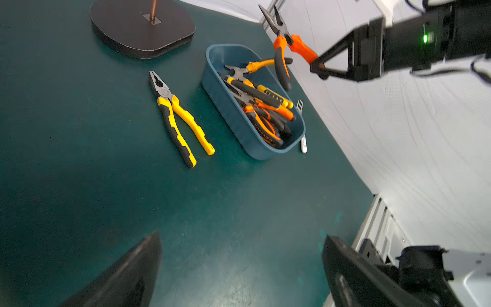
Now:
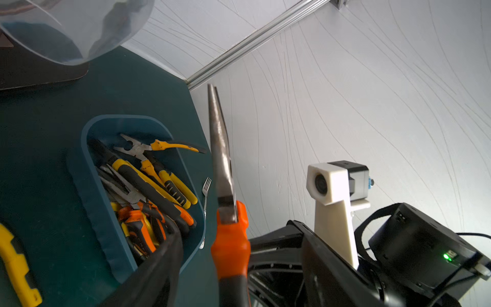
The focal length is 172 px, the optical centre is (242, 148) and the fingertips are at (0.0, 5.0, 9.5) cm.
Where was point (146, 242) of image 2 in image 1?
[261, 126]
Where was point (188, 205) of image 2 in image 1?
[285, 104]
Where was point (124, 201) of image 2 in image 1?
[240, 101]
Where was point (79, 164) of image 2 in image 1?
[210, 78]
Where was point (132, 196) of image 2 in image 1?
[244, 98]
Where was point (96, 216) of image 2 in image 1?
[226, 112]
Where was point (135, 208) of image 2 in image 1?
[248, 104]
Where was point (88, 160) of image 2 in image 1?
[215, 72]
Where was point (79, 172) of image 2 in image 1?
[211, 86]
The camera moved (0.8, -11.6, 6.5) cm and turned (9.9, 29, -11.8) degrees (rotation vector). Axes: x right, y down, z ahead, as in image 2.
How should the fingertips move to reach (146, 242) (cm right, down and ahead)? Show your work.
In image 1: (261, 126)
Lens distortion: small, but non-square pixels can throw off triangulation
Depth by eye ~ 23.8 cm
Right of the camera ~ -13.3 cm
Down from the camera ~ 12.1 cm
Offset = (right, down, depth) - fingertips = (-13.3, 12.1, 23.8) - (0.0, 5.0, 9.5) = (-13.3, 7.1, 14.3) cm
Is that point where the fingertips would close? no
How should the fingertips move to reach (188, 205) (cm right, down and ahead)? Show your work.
In image 1: (285, 104)
Lens distortion: small, but non-square pixels can throw off triangulation
Depth by eye ~ 30.4 cm
Right of the camera ~ -9.6 cm
Down from the camera ~ 9.4 cm
Offset = (right, down, depth) - fingertips = (-9.6, 9.4, 30.4) - (0.0, 5.0, 9.5) = (-9.6, 4.4, 20.9) cm
Is that point where the fingertips would close? no
